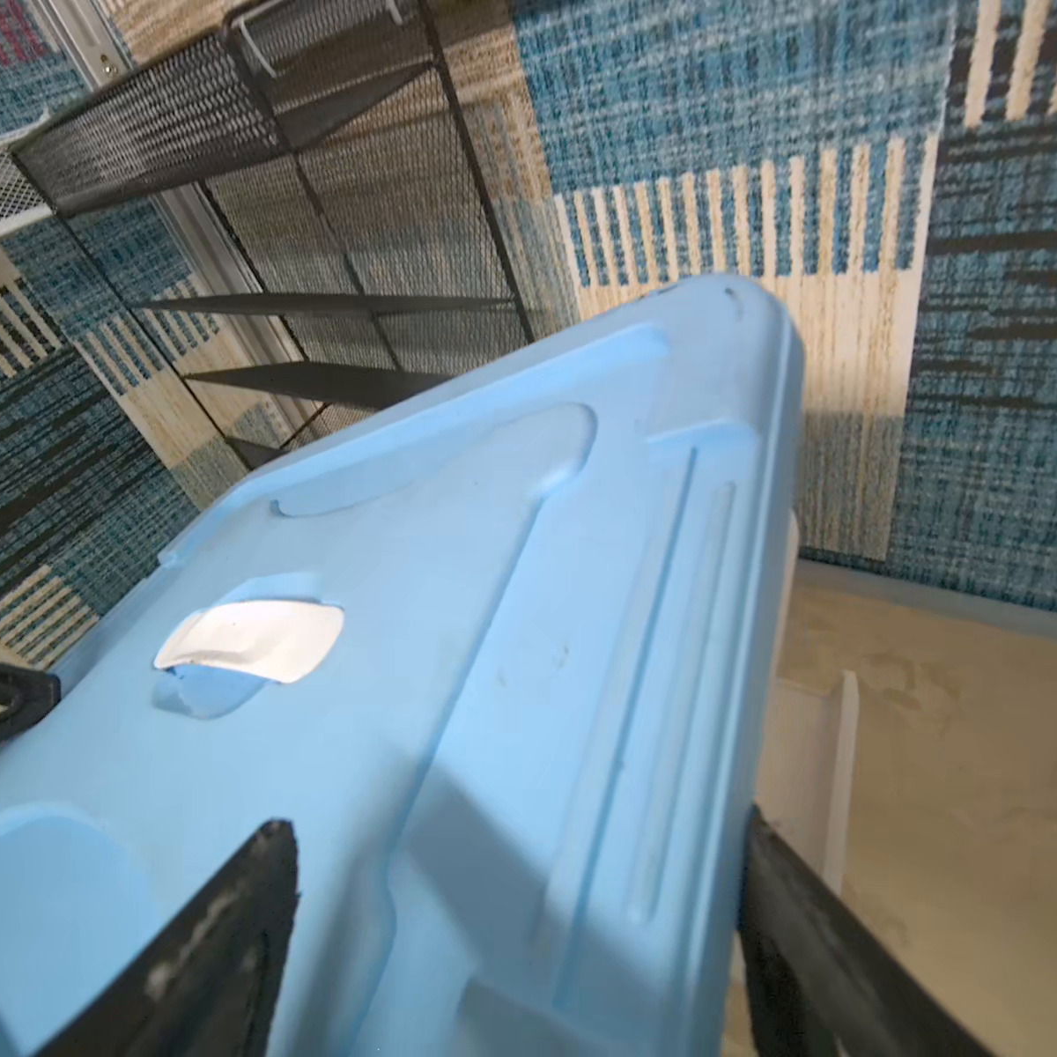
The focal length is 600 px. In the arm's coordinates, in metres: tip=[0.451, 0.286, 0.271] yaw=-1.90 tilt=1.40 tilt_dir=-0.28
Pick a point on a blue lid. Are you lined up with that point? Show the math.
Blue lid: at (507, 757)
Going straight down, the gripper lands at: (506, 861)
Error right in the image ~ 0.000 m
Error up in the image ~ 0.018 m
Image right, in the arm's axes = (cos(yaw), sin(yaw)) = (cos(-1.90), sin(-1.90)) = (-0.323, -0.946)
Image up, in the arm's axes = (-sin(yaw), cos(yaw)) = (0.946, -0.323)
Move = error right * image right + error up * image up = 0.000 * (-0.323, -0.946) + 0.018 * (0.946, -0.323) = (0.017, -0.006) m
New position = tip + move = (0.451, 0.286) + (0.017, -0.006) = (0.468, 0.280) m
Distance to move = sqrt(0.017**2 + (-0.006)**2) = 0.018 m
Lined up (within 0.02 m)? 0.018 < 0.02, so yes
